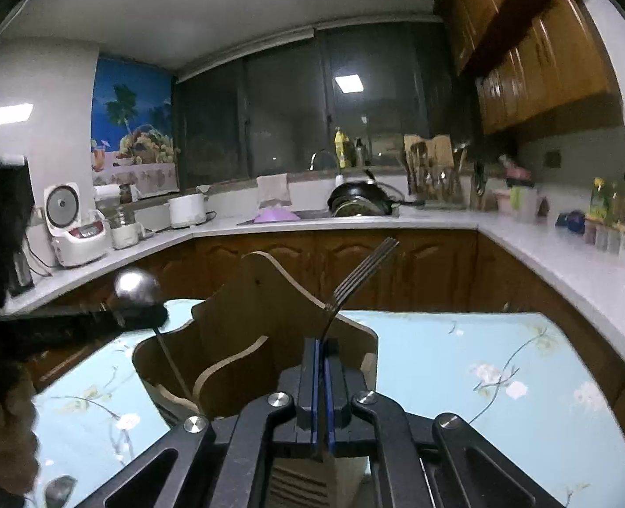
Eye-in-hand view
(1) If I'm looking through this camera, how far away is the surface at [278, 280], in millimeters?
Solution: ~136 mm
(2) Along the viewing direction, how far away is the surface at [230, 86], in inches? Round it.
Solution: ~64 in
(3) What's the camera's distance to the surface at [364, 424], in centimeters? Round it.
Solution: ~7 cm
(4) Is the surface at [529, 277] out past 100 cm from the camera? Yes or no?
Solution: no
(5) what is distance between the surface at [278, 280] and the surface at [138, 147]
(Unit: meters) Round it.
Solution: ~1.94 m
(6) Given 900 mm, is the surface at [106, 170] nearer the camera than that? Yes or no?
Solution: no
